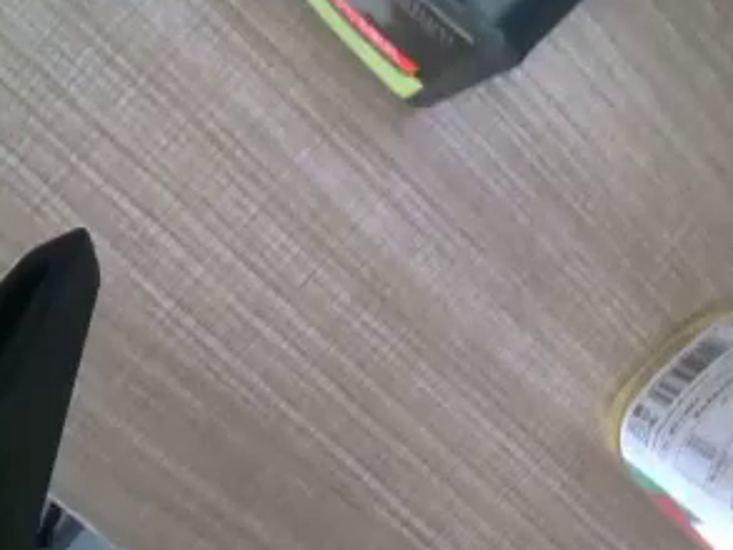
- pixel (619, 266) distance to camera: 0.245 meters.
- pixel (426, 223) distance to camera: 0.234 meters.
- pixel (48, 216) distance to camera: 0.216 meters.
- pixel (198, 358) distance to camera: 0.227 meters.
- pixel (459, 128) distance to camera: 0.232 meters.
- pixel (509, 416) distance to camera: 0.244 meters.
